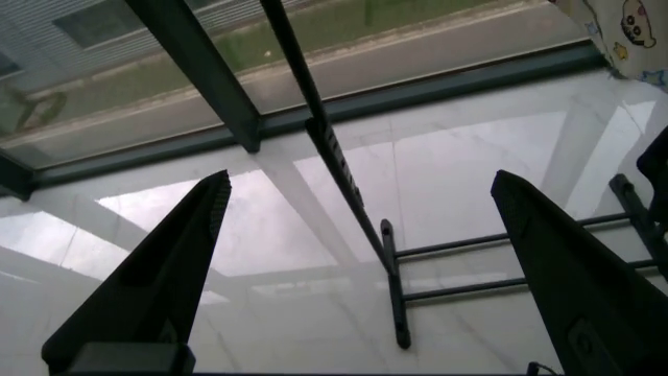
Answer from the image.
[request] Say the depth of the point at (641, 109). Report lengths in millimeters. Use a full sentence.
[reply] Measured from the camera, the point at (641, 109) is 1206 mm away.
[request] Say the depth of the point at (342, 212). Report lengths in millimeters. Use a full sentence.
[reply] Measured from the camera, the point at (342, 212) is 1296 mm away.
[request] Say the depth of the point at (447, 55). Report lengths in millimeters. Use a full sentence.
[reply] Measured from the camera, the point at (447, 55) is 1389 mm away.
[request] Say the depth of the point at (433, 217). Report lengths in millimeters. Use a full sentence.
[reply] Measured from the camera, the point at (433, 217) is 1193 mm away.
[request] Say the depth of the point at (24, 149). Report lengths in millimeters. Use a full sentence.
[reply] Measured from the camera, the point at (24, 149) is 1803 mm away.
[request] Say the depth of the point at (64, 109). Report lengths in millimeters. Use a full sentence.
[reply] Measured from the camera, the point at (64, 109) is 1569 mm away.
